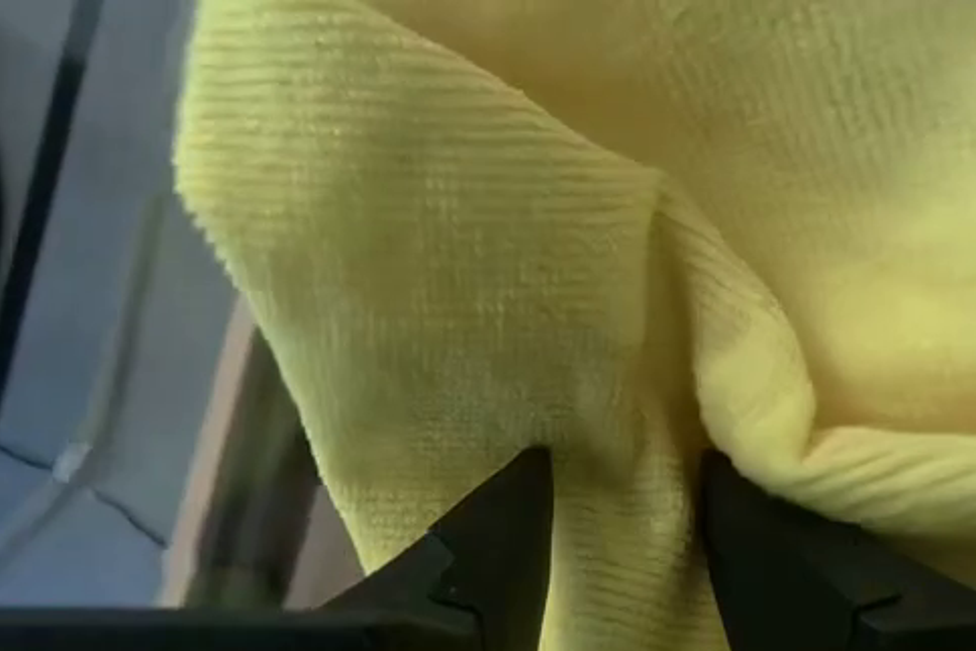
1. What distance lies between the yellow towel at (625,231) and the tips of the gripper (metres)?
0.042m
